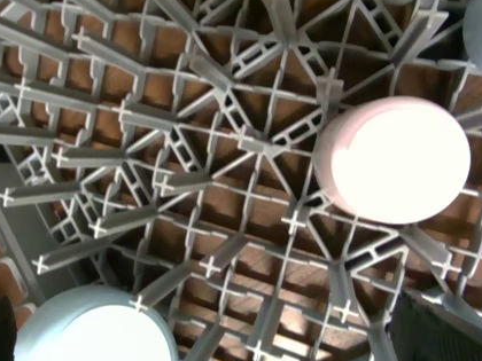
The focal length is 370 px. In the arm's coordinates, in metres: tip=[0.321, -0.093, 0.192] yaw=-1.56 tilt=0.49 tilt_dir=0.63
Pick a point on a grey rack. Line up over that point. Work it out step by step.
Grey rack: pixel (78, 198)
Spot straight below the gripper: (284, 226)
Error right in the image ≈ -0.175 m
Error up in the image ≈ 0.018 m
Image right, in the arm's axes = (cos(yaw), sin(yaw)) = (cos(-1.56), sin(-1.56)) = (0.011, -1.000)
Image up, in the arm's axes = (-sin(yaw), cos(yaw)) = (1.000, 0.011)
Move = error right × image right + error up × image up = -0.175 × (0.011, -1.000) + 0.018 × (1.000, 0.011) = (0.016, 0.175) m
Goal = tip + move = (0.321, -0.093) + (0.016, 0.175) = (0.337, 0.082) m
Length of the move = √(0.016² + 0.175²) = 0.176 m
Lined up before the move (within 0.02 m)? 0.176 ≥ 0.02, so no
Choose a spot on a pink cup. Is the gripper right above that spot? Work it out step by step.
Pink cup: pixel (391, 152)
Spot straight below the gripper: (284, 226)
Error right in the image ≈ 0.057 m
Error up in the image ≈ 0.049 m
Image right, in the arm's axes = (cos(yaw), sin(yaw)) = (cos(-1.56), sin(-1.56)) = (0.011, -1.000)
Image up, in the arm's axes = (-sin(yaw), cos(yaw)) = (1.000, 0.011)
Move = error right × image right + error up × image up = 0.057 × (0.011, -1.000) + 0.049 × (1.000, 0.011) = (0.050, -0.056) m
Goal = tip + move = (0.321, -0.093) + (0.050, -0.056) = (0.371, -0.149) m
Length of the move = √(0.050² + (-0.056)²) = 0.075 m
Lined up (within 0.02 m)? 0.075 ≥ 0.02, so no
